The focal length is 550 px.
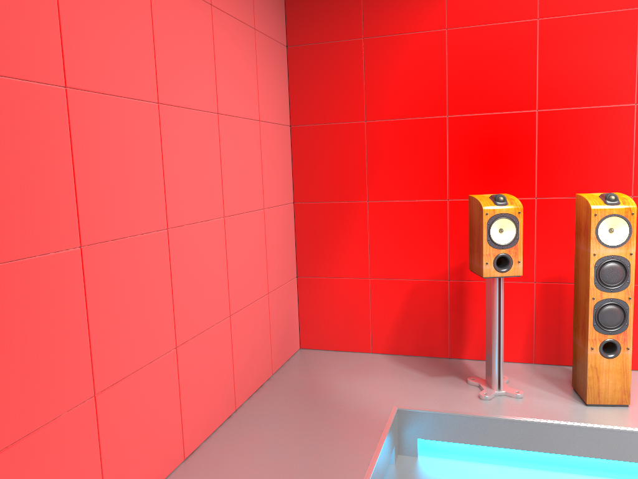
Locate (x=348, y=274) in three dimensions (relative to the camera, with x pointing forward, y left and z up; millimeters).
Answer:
(3615, -194, -230)

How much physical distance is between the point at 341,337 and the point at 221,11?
2.12m

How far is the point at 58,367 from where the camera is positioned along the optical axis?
5.52ft

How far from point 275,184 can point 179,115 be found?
110 cm

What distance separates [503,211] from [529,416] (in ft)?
3.29

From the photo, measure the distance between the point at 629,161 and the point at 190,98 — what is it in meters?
2.36

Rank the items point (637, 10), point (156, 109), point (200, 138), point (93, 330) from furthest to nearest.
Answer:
point (637, 10)
point (200, 138)
point (156, 109)
point (93, 330)

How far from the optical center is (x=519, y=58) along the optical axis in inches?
124

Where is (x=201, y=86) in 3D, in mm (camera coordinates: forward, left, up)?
(2506, 533, 694)

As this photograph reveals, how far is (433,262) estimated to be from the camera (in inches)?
135

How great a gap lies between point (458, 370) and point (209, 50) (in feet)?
7.38

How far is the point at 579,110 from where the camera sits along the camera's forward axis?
121 inches

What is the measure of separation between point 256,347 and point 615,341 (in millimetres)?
1837

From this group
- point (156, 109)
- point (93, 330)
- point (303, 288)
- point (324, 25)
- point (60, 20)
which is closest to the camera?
point (60, 20)

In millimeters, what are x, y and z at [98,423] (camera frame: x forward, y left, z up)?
(1854, 741, -618)

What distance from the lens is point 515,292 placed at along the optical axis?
332 cm

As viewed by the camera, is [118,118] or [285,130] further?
[285,130]

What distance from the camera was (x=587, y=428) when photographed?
8.34 feet

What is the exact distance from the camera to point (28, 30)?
1572mm

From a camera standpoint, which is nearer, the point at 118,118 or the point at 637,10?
the point at 118,118

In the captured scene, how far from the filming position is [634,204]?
8.53 ft

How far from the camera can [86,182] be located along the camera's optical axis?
1797 millimetres

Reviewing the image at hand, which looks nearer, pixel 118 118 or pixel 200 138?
pixel 118 118
